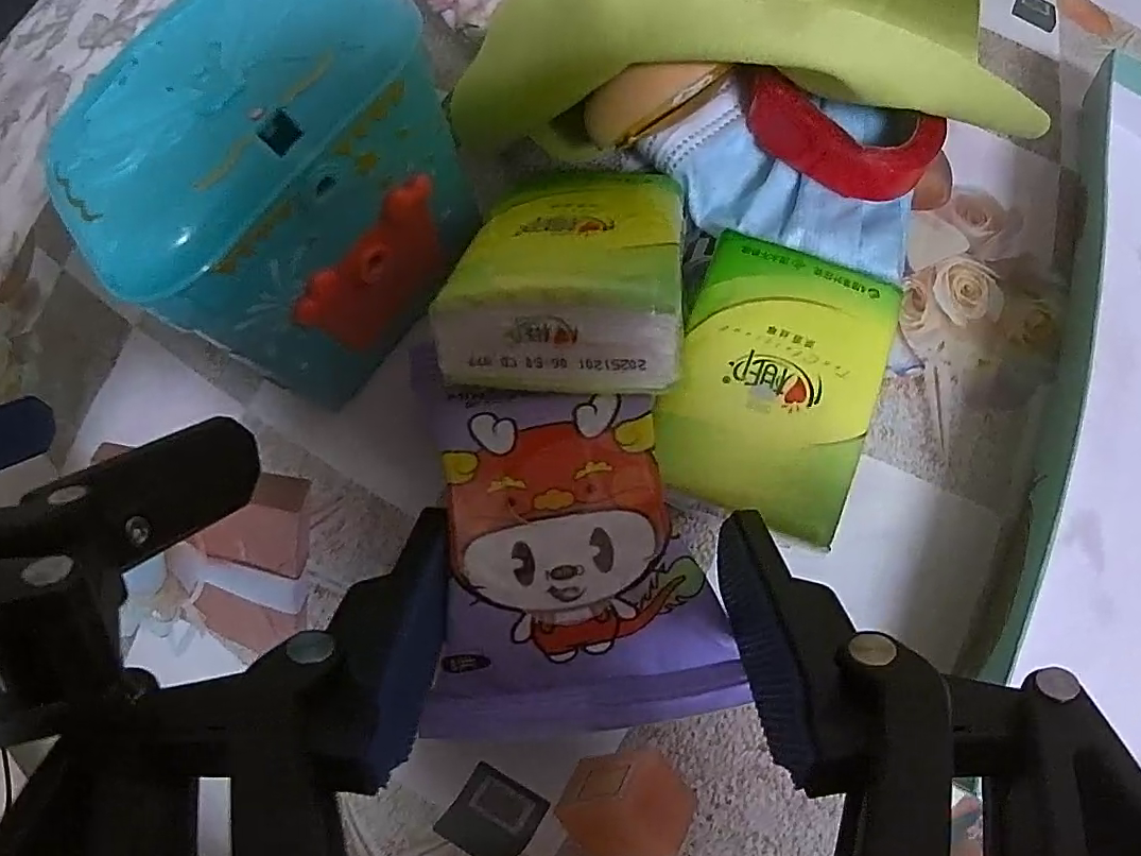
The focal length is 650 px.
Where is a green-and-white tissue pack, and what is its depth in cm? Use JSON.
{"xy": [560, 283], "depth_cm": 11.8}
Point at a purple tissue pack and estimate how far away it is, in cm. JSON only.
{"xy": [560, 560], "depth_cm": 10.9}
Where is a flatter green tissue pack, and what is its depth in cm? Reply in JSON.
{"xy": [767, 377], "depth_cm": 13.4}
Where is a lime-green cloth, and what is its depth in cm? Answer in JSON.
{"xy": [739, 28], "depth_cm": 12.5}
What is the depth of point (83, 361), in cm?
18.8
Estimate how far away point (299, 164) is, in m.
0.101
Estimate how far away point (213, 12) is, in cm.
11.0
